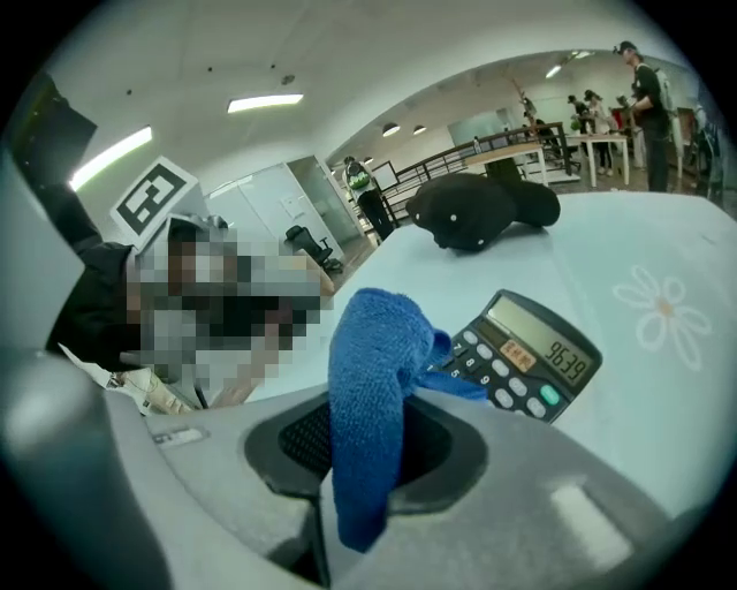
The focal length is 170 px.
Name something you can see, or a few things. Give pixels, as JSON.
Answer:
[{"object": "cloth", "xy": [375, 393]}]

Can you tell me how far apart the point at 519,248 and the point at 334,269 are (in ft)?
10.940

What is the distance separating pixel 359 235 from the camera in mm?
4494

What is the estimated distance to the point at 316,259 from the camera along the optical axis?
9.724 ft

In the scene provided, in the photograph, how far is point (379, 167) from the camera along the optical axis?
8.660 ft

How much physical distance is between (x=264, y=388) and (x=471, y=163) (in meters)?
2.806

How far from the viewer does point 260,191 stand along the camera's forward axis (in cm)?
256.0

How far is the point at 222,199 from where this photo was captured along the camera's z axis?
83.71 inches

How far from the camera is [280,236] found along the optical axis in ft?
9.393

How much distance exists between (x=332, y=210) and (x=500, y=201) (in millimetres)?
4581

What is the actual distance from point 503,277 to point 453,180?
0.163 meters

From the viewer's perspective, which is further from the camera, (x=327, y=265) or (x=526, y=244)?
(x=327, y=265)

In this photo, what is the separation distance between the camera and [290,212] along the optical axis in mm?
2984

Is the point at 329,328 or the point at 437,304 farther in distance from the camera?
the point at 329,328

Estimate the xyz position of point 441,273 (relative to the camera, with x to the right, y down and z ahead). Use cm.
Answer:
(12.6, -4.3, 29.7)

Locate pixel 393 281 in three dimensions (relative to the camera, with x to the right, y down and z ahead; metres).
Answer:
(0.046, -0.033, 0.359)

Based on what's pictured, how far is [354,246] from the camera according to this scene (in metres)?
4.217
